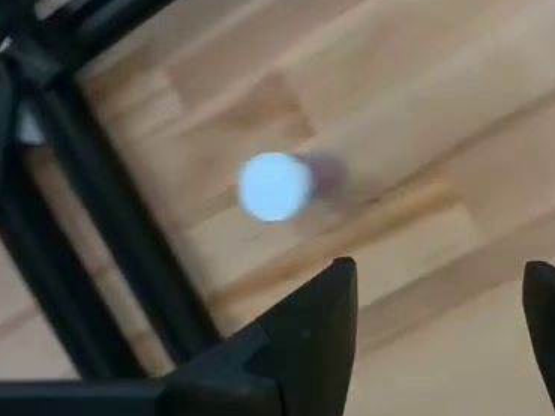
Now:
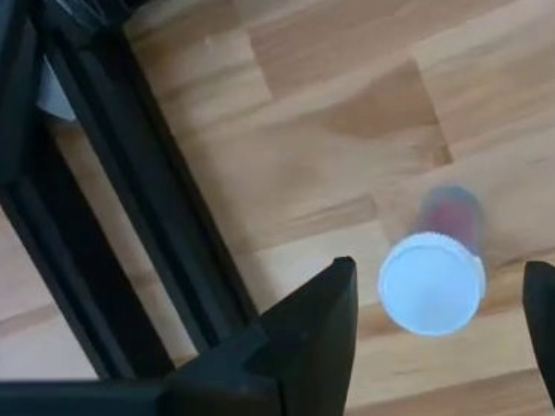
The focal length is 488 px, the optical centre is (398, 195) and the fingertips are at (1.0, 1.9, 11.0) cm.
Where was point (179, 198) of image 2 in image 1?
[123, 194]
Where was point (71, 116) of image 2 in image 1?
[42, 142]
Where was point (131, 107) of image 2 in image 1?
[86, 132]
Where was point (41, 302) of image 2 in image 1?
[17, 309]
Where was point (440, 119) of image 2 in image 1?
[302, 105]
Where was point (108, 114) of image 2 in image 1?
[69, 139]
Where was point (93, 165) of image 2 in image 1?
[59, 183]
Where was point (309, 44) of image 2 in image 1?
[208, 68]
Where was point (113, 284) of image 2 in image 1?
[79, 277]
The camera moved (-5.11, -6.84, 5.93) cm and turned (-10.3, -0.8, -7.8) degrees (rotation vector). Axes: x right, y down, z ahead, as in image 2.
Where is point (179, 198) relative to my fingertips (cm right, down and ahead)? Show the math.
Same point in image 1: (123, 194)
Lens distortion: small
Without the rotation = (123, 194) rotated by (10.3, 0.8, 7.8) degrees = (134, 68)
Parallax in y = 68 - 198 = -130 px
Pixels from centre = 68 - 195 = -127 px
Depth = (focal length × move down - pixels from centre × move ahead) / parallax = (488 × (-6.84) - (-127) × 5.93) / (-130) = (-3337.92 - (-753.11)) / (-130) = -2584.81 / (-130) = 19.9 cm
Right of the camera = (x - centre x) × depth / focal length = (179 - 398) × 19.9 / 488 = -8.9 cm
Down from the camera = (y - centre y) × depth / focal length = (198 - 195) × 19.9 / 488 = 0.1 cm
Offset = (right, down, depth) - fingertips = (-8.9, 0.1, 19.9) - (1.0, 1.9, 11.0) = (-9.9, -1.8, 8.9) cm
If I closed now, would that point be between the fingertips? no
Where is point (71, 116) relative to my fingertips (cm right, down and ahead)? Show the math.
Same point in image 1: (42, 142)
Lens distortion: small
Without the rotation = (42, 142) rotated by (10.3, 0.8, 7.8) degrees = (53, 2)
Parallax in y = 2 - 116 = -114 px
Pixels from centre = 2 - 195 = -193 px
Depth = (focal length × move down - pixels from centre × move ahead) / parallax = (488 × (-6.84) - (-193) × 5.93) / (-114) = (-3337.92 - (-1144.49)) / (-114) = -2193.43 / (-114) = 19.2 cm
Right of the camera ≈ -13.0 cm
Down from the camera ≈ -3.2 cm
Offset = (right, down, depth) - fingertips = (-13.0, -3.2, 19.2) - (1.0, 1.9, 11.0) = (-14.0, -5.1, 8.2) cm
If I closed now, would that point be between the fingertips? no
